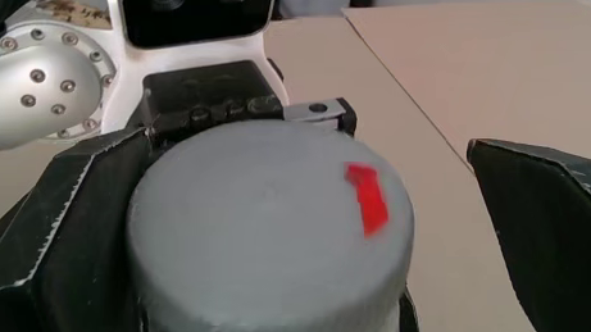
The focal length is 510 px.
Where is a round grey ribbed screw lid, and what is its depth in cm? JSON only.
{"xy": [254, 257], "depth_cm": 7.4}
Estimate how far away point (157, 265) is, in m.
0.07
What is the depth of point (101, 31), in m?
0.21
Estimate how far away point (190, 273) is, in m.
0.07
